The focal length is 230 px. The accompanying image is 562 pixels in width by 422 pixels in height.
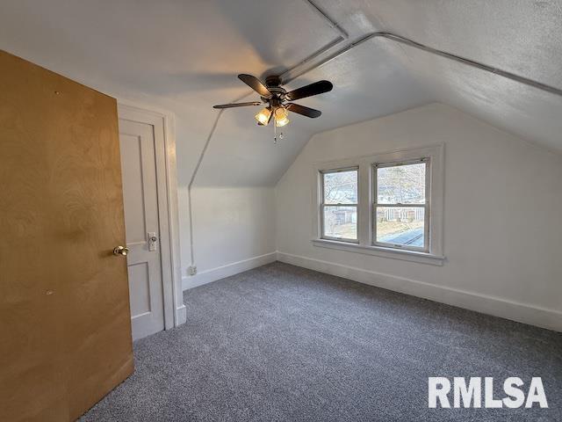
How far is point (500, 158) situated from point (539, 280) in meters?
1.22

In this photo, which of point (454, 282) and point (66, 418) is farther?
point (454, 282)

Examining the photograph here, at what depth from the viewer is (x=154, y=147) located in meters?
2.13

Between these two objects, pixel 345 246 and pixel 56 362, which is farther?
pixel 345 246

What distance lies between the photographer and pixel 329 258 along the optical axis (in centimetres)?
376

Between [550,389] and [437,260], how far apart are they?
4.49ft

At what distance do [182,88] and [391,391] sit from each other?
284 centimetres

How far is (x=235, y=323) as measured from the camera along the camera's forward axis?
234cm

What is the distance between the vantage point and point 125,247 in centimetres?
161

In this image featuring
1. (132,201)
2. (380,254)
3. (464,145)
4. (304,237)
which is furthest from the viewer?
(304,237)

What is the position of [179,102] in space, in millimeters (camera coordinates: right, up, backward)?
(-992, 1060, -2229)

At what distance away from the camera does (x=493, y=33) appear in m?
0.88

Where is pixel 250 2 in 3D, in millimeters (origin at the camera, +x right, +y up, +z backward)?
(-167, 1149, -1256)

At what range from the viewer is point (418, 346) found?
1.93m

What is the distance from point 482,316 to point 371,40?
2.82 m

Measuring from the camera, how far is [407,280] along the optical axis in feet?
9.71

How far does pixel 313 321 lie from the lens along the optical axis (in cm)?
236

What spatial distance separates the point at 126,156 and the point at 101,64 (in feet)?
2.22

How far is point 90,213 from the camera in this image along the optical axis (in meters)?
1.42

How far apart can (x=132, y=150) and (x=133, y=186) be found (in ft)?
1.03

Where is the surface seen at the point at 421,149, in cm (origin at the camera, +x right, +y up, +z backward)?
(171, 74, -278)

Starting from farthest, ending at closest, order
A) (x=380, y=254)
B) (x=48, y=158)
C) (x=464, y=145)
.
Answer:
(x=380, y=254)
(x=464, y=145)
(x=48, y=158)

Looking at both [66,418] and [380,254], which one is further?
[380,254]
